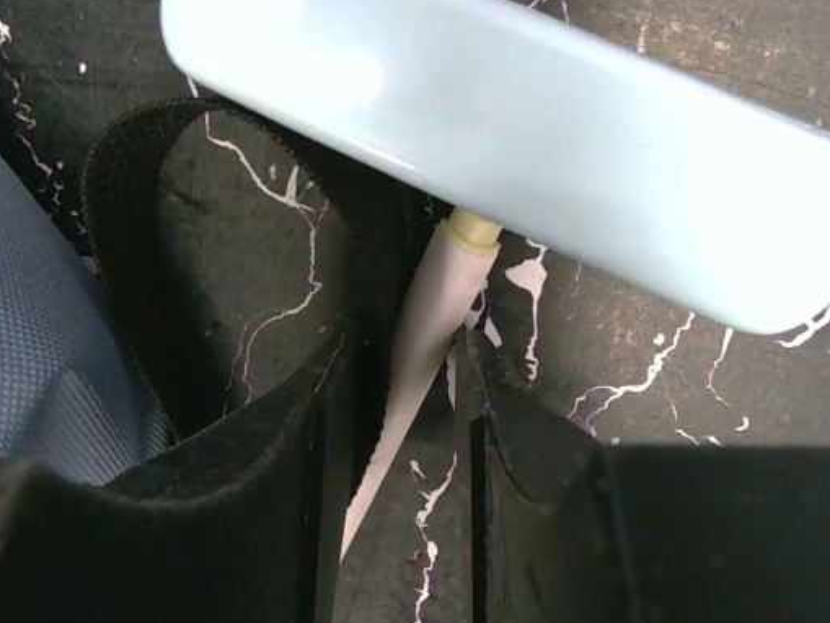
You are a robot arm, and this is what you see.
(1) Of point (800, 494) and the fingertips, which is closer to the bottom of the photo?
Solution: Point (800, 494)
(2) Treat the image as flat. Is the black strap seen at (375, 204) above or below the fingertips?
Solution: Above
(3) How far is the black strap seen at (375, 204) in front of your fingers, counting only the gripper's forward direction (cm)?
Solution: About 1.5 centimetres
